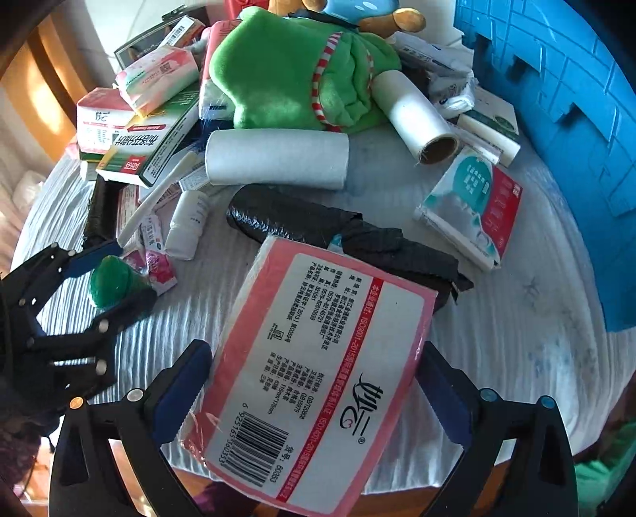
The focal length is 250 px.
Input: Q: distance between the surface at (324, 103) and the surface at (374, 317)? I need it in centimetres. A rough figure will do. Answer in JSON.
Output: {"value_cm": 17}
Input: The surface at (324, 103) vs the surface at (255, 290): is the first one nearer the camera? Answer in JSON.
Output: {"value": false}
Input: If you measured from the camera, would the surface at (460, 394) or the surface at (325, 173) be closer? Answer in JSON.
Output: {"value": "surface at (460, 394)"}
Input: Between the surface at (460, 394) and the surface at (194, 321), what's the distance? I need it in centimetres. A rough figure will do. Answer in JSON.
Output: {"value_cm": 17}
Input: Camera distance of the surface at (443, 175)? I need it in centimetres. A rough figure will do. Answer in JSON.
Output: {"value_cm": 17}
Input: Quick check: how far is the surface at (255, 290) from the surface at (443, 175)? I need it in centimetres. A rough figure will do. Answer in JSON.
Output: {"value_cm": 17}
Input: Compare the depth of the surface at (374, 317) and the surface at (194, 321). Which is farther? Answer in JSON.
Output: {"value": "surface at (194, 321)"}
